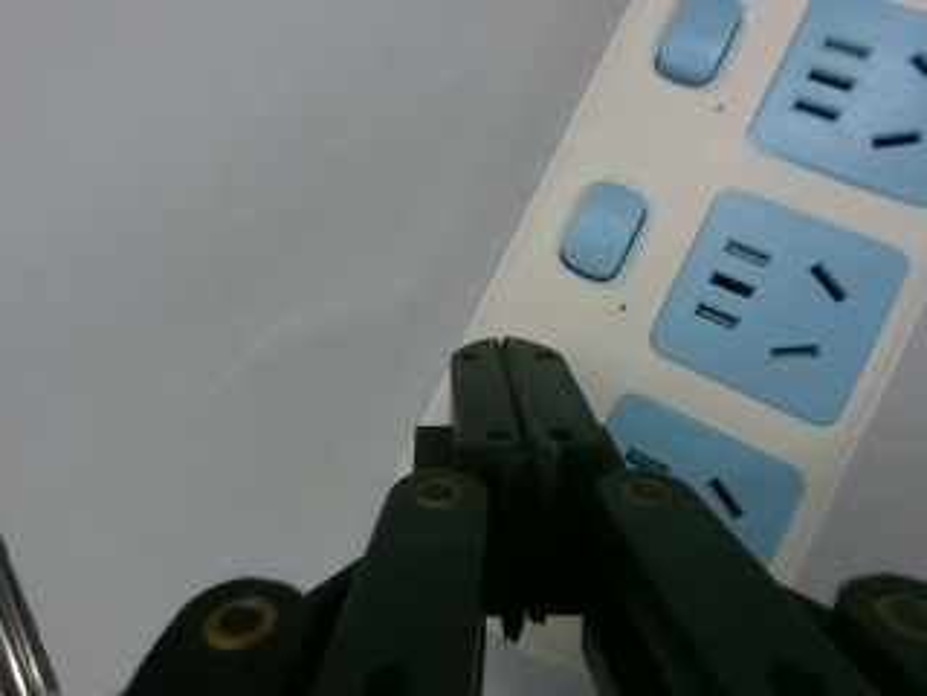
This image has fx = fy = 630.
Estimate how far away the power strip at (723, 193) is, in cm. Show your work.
Actual size ≈ 6.9 cm
Edge pixels: (574, 120), (925, 293)
Size in the image = √((925 − 574)² + (293 − 120)²) = 391 px
Depth = focal length × actual size / size in the image = 630 × 6.9 / 391 = 11.1 cm
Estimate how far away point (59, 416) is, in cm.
17.4
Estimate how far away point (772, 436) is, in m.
0.11
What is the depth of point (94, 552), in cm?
16.6
